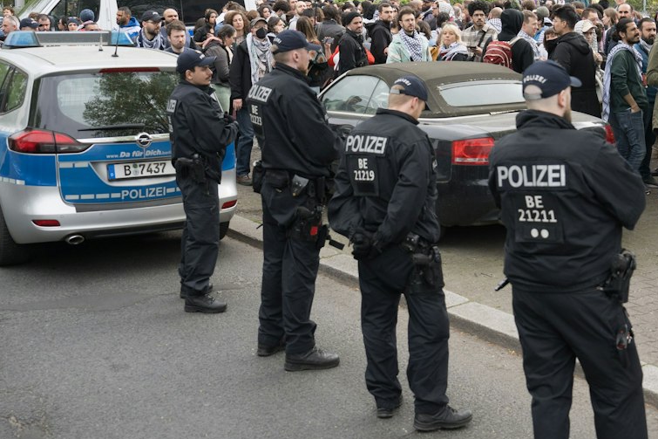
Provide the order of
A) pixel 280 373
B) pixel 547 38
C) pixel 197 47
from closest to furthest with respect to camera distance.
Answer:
pixel 280 373, pixel 547 38, pixel 197 47

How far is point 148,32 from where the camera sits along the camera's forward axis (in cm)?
1529

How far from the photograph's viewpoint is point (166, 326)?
280 inches

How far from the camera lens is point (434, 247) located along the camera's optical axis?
5.25 metres

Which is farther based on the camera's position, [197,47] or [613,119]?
[197,47]

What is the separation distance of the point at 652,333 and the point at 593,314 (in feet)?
8.32

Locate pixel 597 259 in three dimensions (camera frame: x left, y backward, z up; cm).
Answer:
(-105, -391, -16)

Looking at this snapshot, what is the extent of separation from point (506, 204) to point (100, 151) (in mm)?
4595

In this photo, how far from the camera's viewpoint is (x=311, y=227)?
19.6 ft

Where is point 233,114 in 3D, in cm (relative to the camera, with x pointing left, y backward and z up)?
(97, -1066, 109)

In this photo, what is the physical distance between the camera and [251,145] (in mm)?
11077

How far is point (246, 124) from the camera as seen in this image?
33.3 feet

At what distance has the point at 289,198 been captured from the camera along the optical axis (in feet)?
19.9

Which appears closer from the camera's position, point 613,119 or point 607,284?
point 607,284

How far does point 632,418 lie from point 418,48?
821 centimetres

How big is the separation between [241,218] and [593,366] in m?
6.52

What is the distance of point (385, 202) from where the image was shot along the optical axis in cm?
520

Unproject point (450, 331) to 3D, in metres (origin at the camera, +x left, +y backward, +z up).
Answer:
(-0.75, -6.26, -0.68)

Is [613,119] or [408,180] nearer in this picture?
[408,180]

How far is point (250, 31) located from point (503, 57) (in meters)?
3.84

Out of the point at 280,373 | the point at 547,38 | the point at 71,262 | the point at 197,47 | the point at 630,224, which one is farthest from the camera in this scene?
the point at 197,47

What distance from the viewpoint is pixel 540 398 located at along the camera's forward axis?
4.09 metres

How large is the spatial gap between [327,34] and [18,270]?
4.62m
